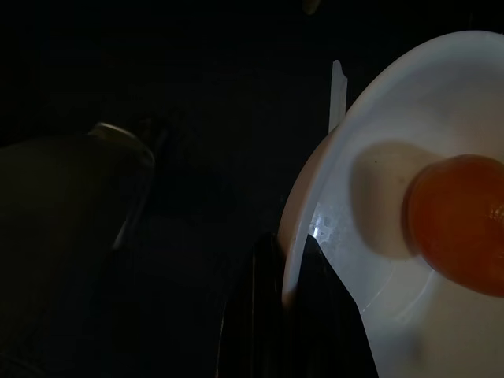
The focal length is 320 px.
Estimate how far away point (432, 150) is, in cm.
13.5
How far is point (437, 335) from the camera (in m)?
0.148
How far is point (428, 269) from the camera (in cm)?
14.7
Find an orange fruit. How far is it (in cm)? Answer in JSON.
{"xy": [457, 224], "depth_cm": 11.3}
